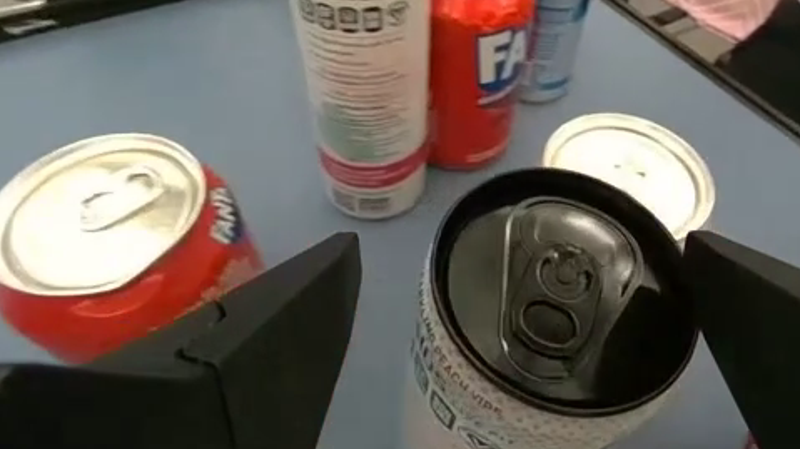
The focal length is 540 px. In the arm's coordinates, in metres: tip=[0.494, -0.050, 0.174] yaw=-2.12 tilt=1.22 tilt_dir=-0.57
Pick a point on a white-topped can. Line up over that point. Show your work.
White-topped can: pixel (627, 166)
Where the gripper would land: (520, 267)
Error right in the image ~ 0.044 m
Error up in the image ~ 0.070 m
Image right, in the arm's axes = (cos(yaw), sin(yaw)) = (cos(-2.12), sin(-2.12)) = (-0.522, -0.853)
Image up, in the arm's axes = (-sin(yaw), cos(yaw)) = (0.853, -0.522)
Move = error right * image right + error up * image up = 0.044 * (-0.522, -0.853) + 0.070 * (0.853, -0.522) = (0.037, -0.074) m
New position = tip + move = (0.494, -0.050) + (0.037, -0.074) = (0.531, -0.124) m
Length of the move = sqrt(0.037**2 + (-0.074)**2) = 0.083 m
Already lined up (within 0.02 m)? 0.083 >= 0.02, so no
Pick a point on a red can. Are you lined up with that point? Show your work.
Red can: pixel (92, 241)
Where the gripper would land: (520, 267)
Error right in the image ~ -0.111 m
Error up in the image ~ 0.024 m
Image right, in the arm's axes = (cos(yaw), sin(yaw)) = (cos(-2.12), sin(-2.12)) = (-0.522, -0.853)
Image up, in the arm's axes = (-sin(yaw), cos(yaw)) = (0.853, -0.522)
Move = error right * image right + error up * image up = -0.111 * (-0.522, -0.853) + 0.024 * (0.853, -0.522) = (0.078, 0.082) m
New position = tip + move = (0.494, -0.050) + (0.078, 0.082) = (0.572, 0.032) m
Length of the move = sqrt(0.078**2 + 0.082**2) = 0.113 m
Lined up (within 0.02 m)? 0.113 >= 0.02, so no
